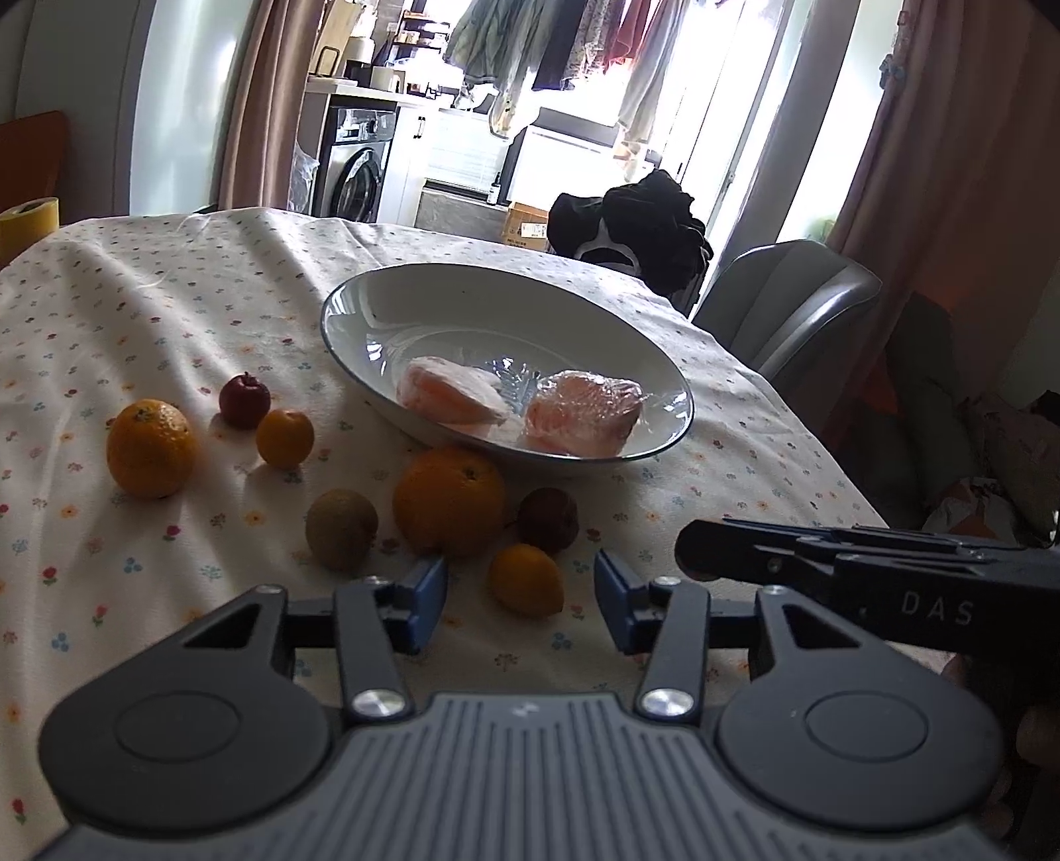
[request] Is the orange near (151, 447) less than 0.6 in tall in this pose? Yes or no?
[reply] no
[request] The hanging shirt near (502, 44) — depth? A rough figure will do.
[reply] 62 in
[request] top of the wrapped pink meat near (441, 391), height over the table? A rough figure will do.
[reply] 2 in
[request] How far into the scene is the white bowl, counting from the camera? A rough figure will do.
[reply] 13 in
